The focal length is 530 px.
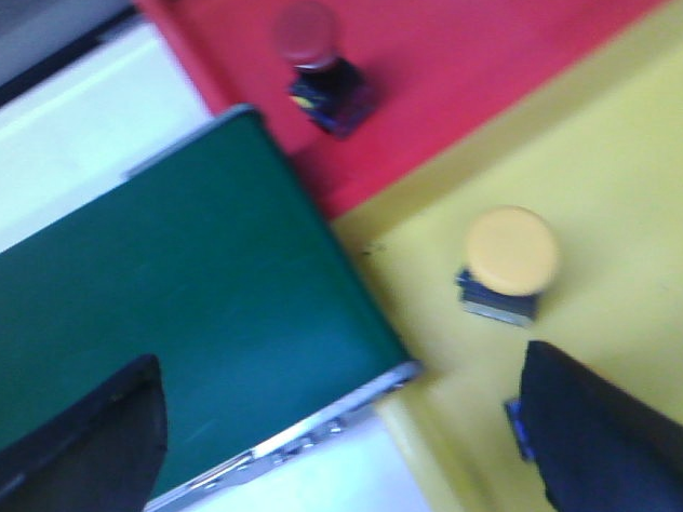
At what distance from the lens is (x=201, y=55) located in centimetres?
32.5

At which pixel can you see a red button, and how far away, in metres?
[316,63], 0.267 metres

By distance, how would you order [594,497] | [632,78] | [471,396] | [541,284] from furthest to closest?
[632,78] → [471,396] → [541,284] → [594,497]

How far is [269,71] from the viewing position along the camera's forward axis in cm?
35.4

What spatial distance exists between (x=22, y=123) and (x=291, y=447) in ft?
1.054

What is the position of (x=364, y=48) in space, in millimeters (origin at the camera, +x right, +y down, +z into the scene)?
(15, -136, 345)

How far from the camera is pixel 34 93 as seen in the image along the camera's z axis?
393mm

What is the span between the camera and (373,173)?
0.926 feet

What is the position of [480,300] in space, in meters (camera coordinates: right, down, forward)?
(0.064, 0.021, 0.246)

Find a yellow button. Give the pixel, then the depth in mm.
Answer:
(509, 263), 201 mm

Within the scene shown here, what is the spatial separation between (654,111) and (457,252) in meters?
0.137

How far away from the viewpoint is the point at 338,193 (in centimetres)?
27.7

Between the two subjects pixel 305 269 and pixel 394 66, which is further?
pixel 394 66

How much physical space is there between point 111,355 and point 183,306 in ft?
0.125

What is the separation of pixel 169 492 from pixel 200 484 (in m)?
0.013

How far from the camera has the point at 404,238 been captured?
0.300 m

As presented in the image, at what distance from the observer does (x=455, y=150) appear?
0.955 feet

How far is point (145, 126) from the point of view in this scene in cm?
36.7

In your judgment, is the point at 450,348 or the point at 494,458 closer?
the point at 494,458
